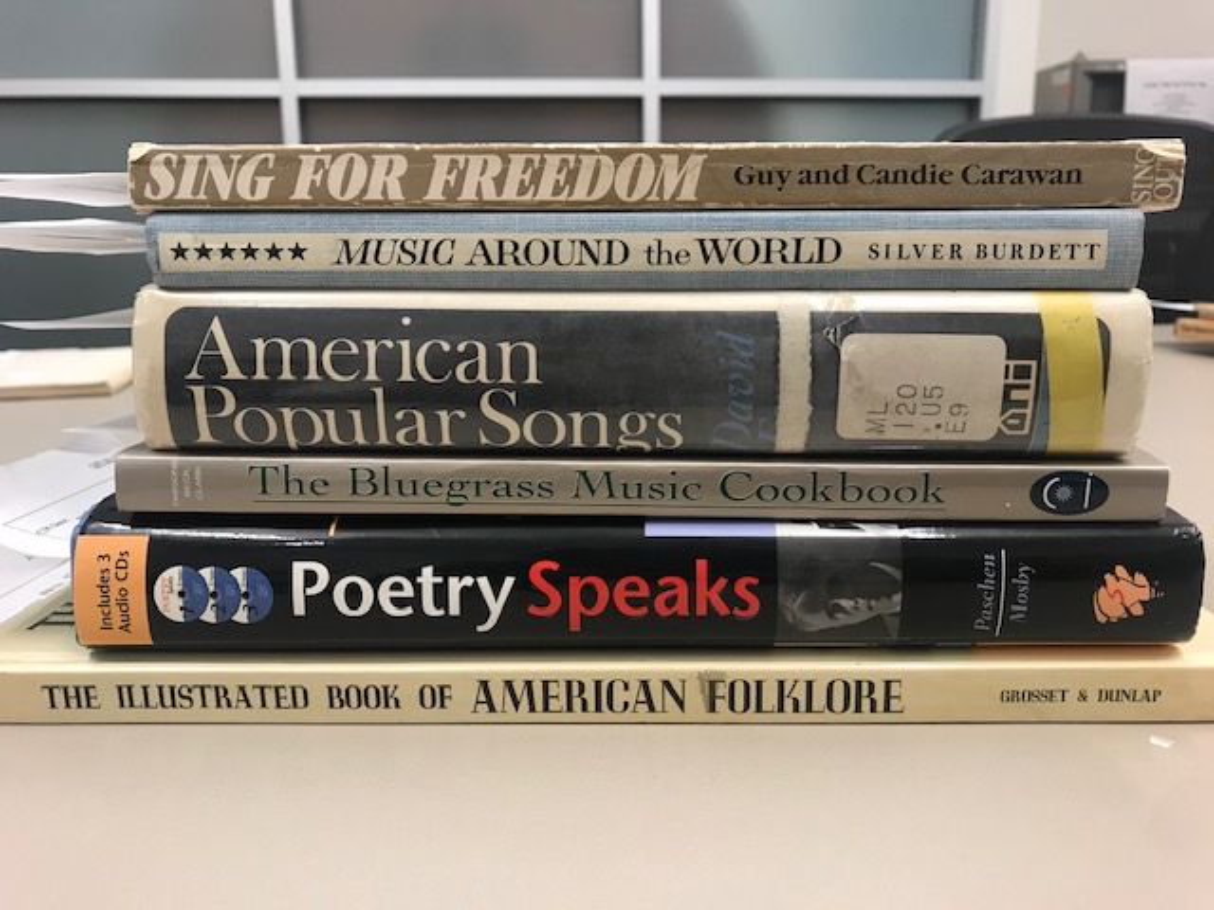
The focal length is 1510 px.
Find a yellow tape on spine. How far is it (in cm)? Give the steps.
Pixel: (1072, 372)
Opposite edges: (1066, 294), (1078, 452)
Apparent span = √((1078 - 1066)² + (452 - 294)²) = 158 px
True span ≈ 3.6 cm
Distance = focal length × true span / apparent span = 1510 × 3.6 / 158 = 34.4 cm
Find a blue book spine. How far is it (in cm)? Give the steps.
Pixel: (649, 247)
Opposite edges: (148, 254), (1142, 239)
Apparent span = √((1142 - 148)² + (254 - 239)²) = 994 px
True span ≈ 23.2 cm
Distance = focal length × true span / apparent span = 1510 × 23.2 / 994 = 35.2 cm
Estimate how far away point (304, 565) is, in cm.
35.6
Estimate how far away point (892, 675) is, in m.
0.355
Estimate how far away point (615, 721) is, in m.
0.357
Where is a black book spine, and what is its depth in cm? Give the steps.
Pixel: (626, 582)
Opposite edges: (80, 582), (1195, 582)
Apparent span = 1195 - 80 = 1115 px
True span ≈ 26.3 cm
Distance = focal length × true span / apparent span = 1510 × 26.3 / 1115 = 35.6 cm
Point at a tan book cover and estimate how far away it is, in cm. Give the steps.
Pixel: (651, 177)
Opposite edges: (135, 177), (1182, 177)
Apparent span = 1182 - 135 = 1047 px
True span ≈ 24.3 cm
Distance = focal length × true span / apparent span = 1510 × 24.3 / 1047 = 35.0 cm
